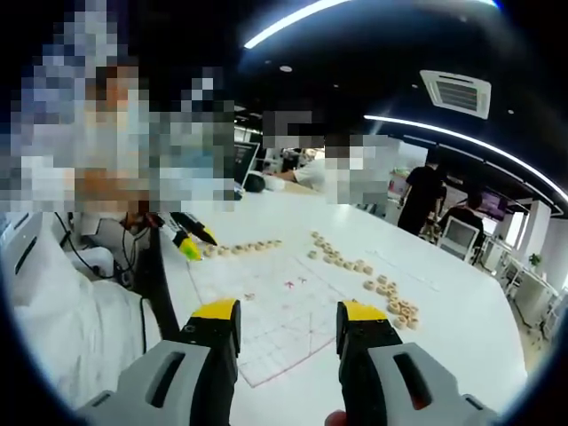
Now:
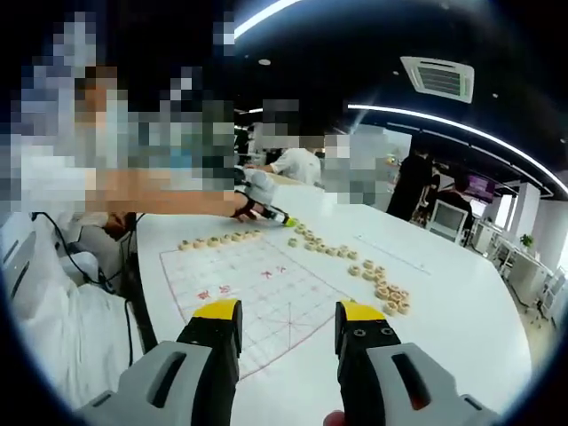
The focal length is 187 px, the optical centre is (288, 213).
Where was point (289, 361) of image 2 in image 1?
[310, 365]
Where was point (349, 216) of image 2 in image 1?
[362, 228]
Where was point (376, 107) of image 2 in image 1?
[393, 119]
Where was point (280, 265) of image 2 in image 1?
[302, 276]
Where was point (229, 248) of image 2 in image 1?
[253, 257]
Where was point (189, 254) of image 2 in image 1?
[214, 260]
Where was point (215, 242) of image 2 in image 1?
[239, 251]
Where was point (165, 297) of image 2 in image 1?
[192, 302]
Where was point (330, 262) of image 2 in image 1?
[347, 275]
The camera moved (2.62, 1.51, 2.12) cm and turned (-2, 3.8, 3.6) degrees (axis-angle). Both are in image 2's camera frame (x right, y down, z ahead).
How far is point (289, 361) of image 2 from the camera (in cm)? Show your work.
Match in image 1: (310, 365)
Lens distortion: too large to triangulate
Depth by eye ≈ 16.8 cm
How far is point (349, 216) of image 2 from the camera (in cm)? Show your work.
Match in image 1: (362, 228)
Lens distortion: small
Without the rotation = (362, 228) rotated by (2, -3.8, -3.6) degrees = (348, 217)
Parallax in x = 348 − 349 = -1 px, too small to triangulate
Depth by eye ≈ 81.8 cm
